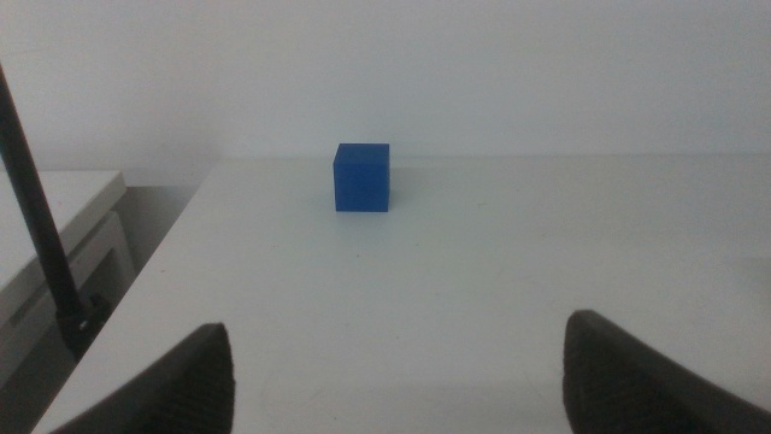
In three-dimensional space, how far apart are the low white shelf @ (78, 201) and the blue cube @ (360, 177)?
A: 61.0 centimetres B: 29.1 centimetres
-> B
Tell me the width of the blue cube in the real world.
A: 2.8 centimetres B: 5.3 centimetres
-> B
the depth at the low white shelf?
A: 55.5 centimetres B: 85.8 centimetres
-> A
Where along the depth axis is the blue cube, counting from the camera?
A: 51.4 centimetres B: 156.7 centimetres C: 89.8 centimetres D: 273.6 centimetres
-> A
